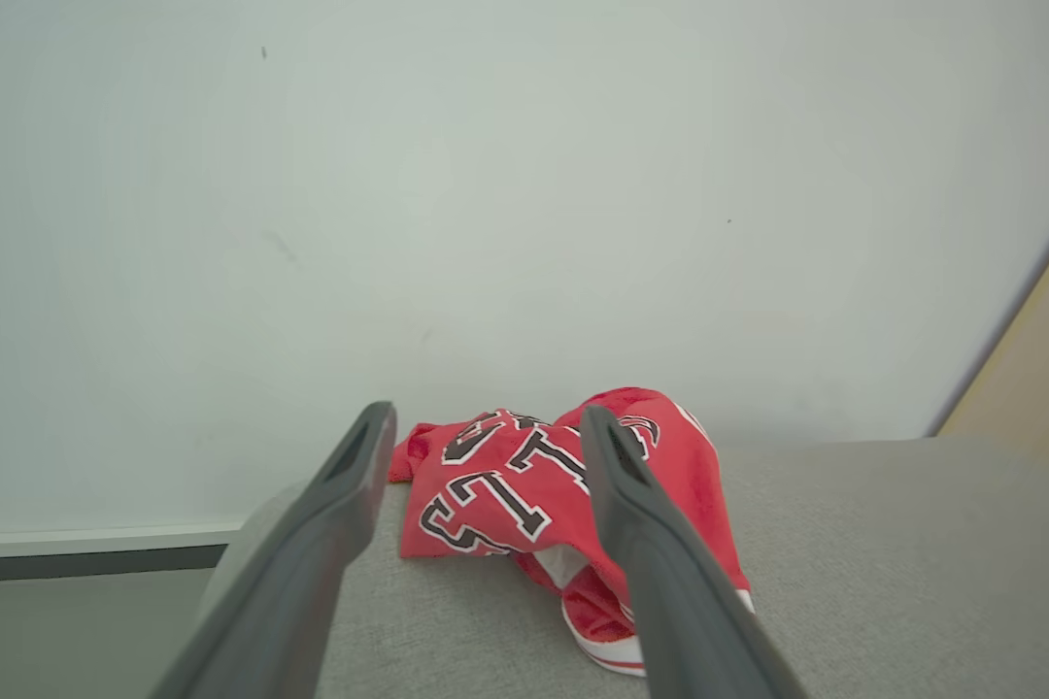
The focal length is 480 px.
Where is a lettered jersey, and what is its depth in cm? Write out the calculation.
Pixel: (494, 496)
Edge pixels: (548, 423), (592, 659)
Apparent size = √((592 - 548)² + (659 - 423)²) = 240 px
Real size ≈ 11.2 cm
Depth = focal length · real size / apparent size = 480 · 11.2 / 240 = 22.4 cm
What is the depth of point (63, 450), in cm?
49.5
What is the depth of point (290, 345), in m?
0.52
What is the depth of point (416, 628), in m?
0.23
